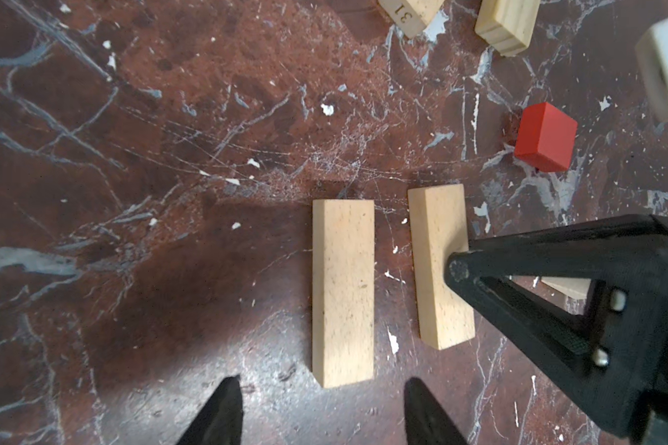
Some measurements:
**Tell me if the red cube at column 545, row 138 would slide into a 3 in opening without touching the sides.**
yes

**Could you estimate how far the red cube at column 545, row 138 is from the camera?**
0.193 m

